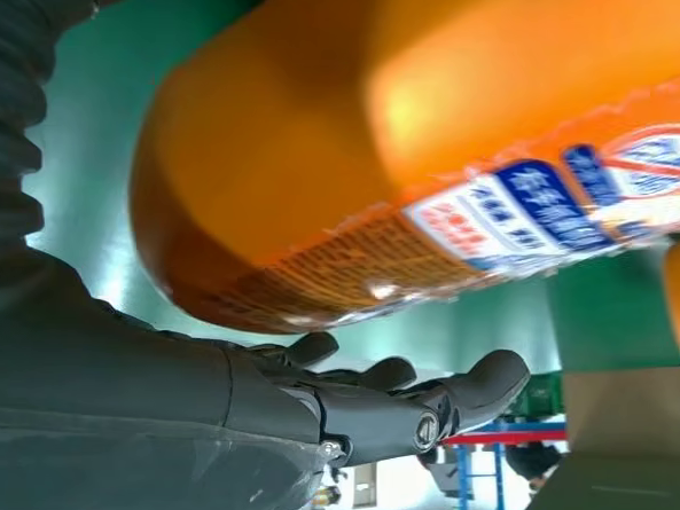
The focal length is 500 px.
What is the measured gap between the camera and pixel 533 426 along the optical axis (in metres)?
2.300

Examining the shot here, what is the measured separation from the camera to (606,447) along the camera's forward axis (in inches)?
24.93

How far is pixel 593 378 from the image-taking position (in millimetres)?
677

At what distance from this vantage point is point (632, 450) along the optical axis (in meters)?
0.613
